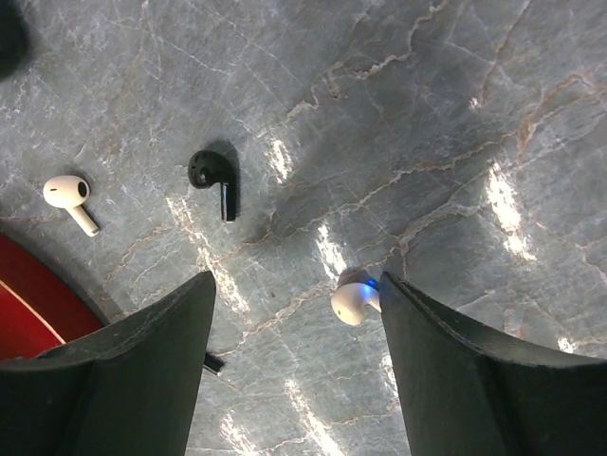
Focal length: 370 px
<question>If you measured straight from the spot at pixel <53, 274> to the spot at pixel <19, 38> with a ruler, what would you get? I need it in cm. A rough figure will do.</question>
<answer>12 centimeters</answer>
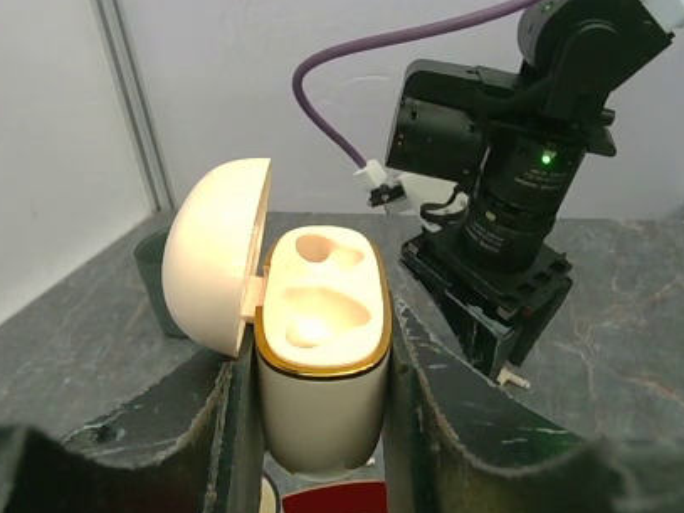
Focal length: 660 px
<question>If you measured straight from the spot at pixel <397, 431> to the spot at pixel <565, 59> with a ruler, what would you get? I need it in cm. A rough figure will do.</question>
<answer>31 centimeters</answer>
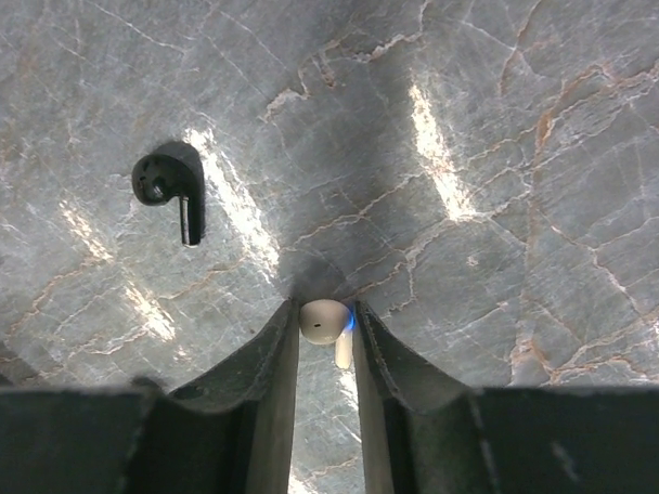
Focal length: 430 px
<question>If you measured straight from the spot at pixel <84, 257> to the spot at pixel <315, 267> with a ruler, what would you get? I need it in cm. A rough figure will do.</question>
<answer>8 centimeters</answer>
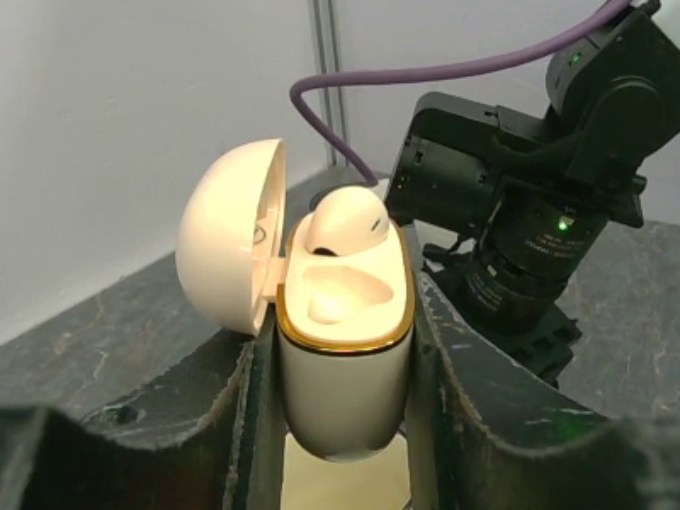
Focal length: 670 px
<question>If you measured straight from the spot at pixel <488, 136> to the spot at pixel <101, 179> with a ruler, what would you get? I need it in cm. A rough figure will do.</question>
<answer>53 centimeters</answer>
